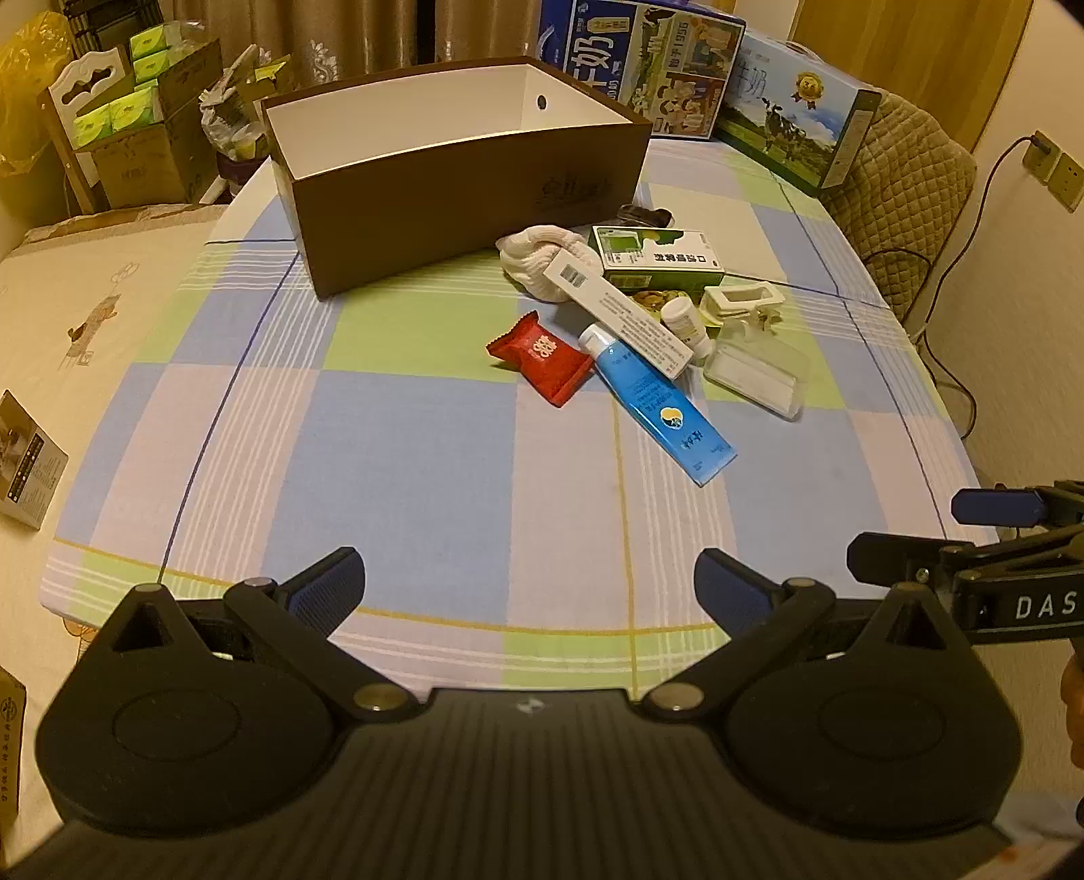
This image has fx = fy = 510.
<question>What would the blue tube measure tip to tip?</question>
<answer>~0.141 metres</answer>
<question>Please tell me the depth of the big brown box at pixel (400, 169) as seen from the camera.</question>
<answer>~0.342 metres</answer>
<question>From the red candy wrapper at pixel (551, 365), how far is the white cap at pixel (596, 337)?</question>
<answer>~0.042 metres</answer>
